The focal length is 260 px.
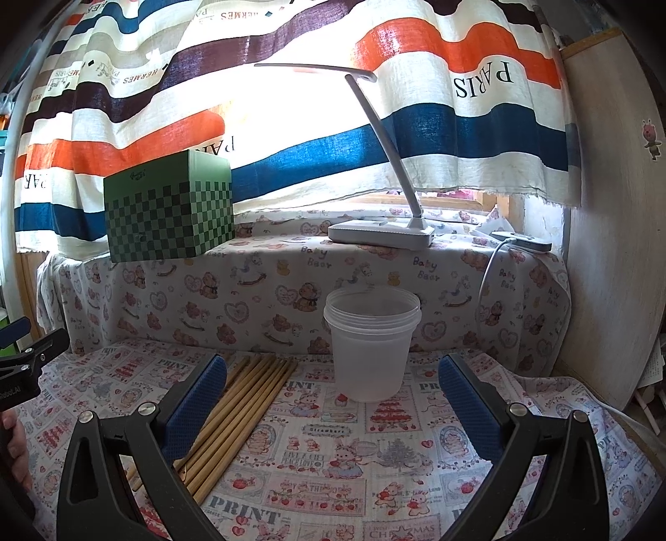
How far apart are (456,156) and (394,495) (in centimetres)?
35.3

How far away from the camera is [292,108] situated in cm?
34.4

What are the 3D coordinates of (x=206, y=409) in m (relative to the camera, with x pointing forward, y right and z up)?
(0.083, -0.050, -0.051)

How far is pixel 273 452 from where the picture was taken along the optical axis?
180mm

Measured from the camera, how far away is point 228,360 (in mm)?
319

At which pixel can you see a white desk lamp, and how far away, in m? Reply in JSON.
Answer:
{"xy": [381, 232], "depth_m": 0.289}

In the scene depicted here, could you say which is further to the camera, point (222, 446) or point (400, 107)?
point (400, 107)

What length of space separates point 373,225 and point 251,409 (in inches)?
10.15

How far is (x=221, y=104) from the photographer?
0.339 meters

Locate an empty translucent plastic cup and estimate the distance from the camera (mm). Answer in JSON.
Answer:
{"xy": [372, 343], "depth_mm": 220}

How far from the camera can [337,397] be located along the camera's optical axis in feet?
0.841

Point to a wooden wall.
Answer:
(612, 249)

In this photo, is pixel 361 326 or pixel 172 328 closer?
pixel 361 326

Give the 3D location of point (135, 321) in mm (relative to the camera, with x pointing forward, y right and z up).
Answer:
(333, -333, -69)

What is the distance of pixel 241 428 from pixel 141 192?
304 millimetres

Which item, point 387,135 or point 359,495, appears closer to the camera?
point 359,495

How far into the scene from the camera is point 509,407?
61mm

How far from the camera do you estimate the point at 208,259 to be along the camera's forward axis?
30.1 centimetres

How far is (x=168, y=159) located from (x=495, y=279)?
44.9 cm

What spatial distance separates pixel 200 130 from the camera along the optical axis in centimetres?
34.6
